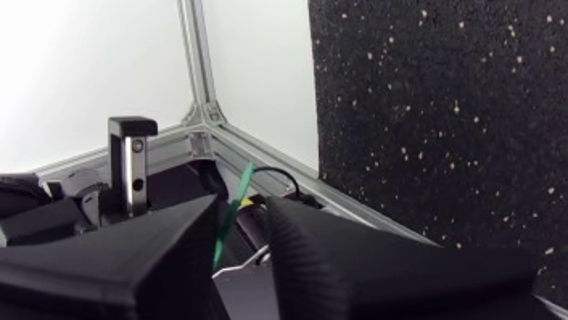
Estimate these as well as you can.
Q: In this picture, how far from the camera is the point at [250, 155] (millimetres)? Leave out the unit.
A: 645
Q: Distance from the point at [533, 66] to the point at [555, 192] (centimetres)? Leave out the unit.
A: 10.5
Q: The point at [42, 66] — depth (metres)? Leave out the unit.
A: 0.564
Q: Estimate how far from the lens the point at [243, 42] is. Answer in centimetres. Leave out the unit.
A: 59.9
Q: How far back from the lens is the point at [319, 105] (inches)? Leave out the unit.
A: 18.5
